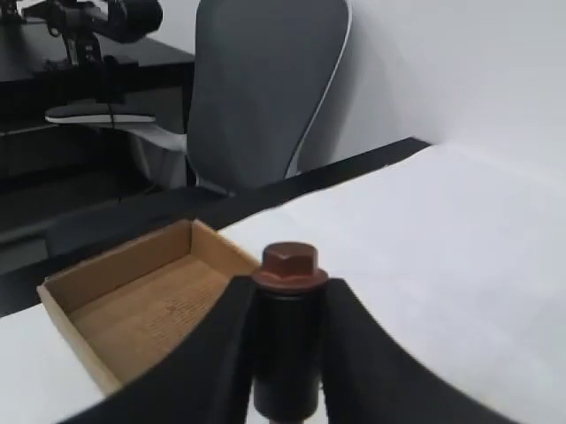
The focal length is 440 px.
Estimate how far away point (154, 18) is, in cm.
93.1
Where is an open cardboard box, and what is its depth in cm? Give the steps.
Pixel: (133, 296)
Endpoints: (69, 344), (222, 238)
Apparent size = √((222 − 69)² + (344 − 238)²) = 186 px
Real size ≈ 15.8 cm
Distance from the camera = focal length × real size ÷ apparent size = 440 × 15.8 ÷ 186 = 37.4 cm
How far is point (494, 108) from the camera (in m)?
0.707
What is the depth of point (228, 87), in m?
1.025
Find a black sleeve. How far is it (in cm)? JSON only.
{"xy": [285, 354], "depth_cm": 10.6}
